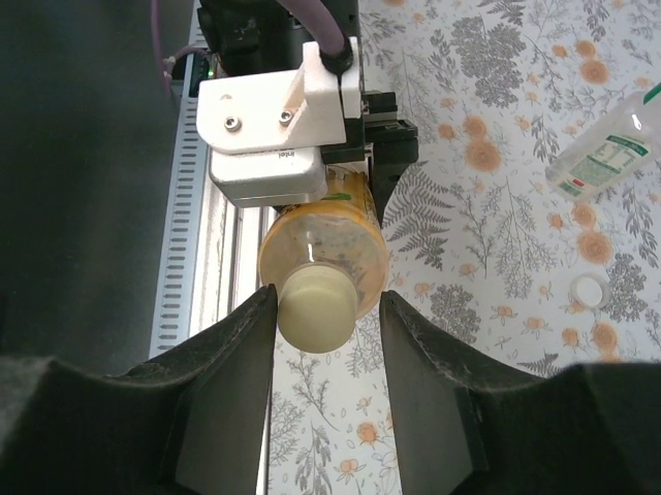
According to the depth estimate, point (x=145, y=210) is 48.0 cm from the camera.
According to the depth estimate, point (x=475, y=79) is 55.1 cm from the camera.
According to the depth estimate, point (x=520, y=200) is 50.1 cm from the camera.
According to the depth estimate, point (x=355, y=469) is 40.6 cm from the camera.
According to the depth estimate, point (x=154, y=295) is 45.1 cm from the camera.
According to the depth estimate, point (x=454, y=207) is 49.4 cm from the camera.
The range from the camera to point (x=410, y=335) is 9.8 cm.
